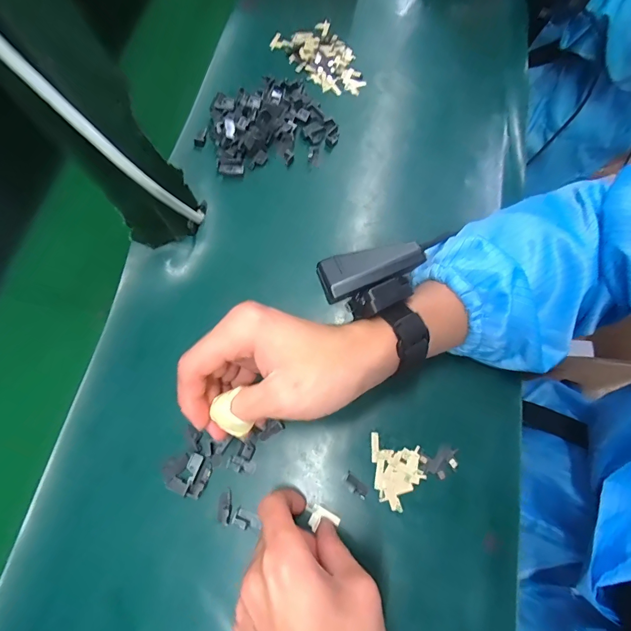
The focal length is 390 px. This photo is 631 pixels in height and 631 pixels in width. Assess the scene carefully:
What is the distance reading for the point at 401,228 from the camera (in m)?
0.386

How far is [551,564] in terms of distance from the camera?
0.352 meters

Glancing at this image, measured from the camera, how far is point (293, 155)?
1.306 ft

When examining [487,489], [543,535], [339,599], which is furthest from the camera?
[543,535]

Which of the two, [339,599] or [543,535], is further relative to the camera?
[543,535]

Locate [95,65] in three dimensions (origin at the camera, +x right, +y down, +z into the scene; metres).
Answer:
(-0.136, -0.154, 0.238)

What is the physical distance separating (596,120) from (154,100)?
2.301 feet

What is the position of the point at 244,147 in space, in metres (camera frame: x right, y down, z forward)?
(-0.072, -0.172, 0.395)

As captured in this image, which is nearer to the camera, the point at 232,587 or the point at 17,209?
the point at 232,587

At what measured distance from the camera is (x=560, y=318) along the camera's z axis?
11.17 inches

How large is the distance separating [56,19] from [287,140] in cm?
22.7

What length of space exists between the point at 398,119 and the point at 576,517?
422 millimetres

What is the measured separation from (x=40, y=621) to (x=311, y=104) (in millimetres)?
500

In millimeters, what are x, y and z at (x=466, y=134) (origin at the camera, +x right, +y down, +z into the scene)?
(160, -190, 407)

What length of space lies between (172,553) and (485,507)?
230mm

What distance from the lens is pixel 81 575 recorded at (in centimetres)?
27.5

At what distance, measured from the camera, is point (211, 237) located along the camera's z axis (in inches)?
14.87

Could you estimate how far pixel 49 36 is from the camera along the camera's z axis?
0.671 ft

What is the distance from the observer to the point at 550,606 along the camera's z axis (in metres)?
0.348

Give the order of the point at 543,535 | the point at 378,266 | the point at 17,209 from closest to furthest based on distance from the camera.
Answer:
the point at 378,266
the point at 543,535
the point at 17,209

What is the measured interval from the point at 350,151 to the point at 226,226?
0.152m

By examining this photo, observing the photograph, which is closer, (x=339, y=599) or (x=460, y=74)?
(x=339, y=599)

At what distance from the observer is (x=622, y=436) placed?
0.290 m
